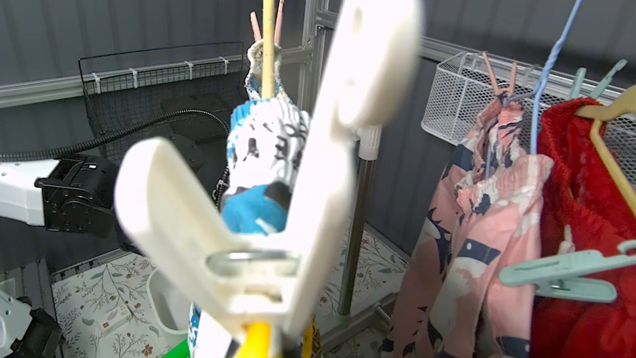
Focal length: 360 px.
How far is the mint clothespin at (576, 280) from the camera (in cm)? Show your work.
Actual size ≈ 3.0 cm
Edges: (572, 251), (580, 300)
Size in the image = √((580 − 572)² + (300 − 251)²) = 50 px
Distance = focal length × actual size / size in the image = 360 × 3.0 / 50 = 21.6 cm
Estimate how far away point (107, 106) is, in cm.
76.0
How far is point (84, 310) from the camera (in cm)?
71.4
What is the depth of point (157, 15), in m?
0.754
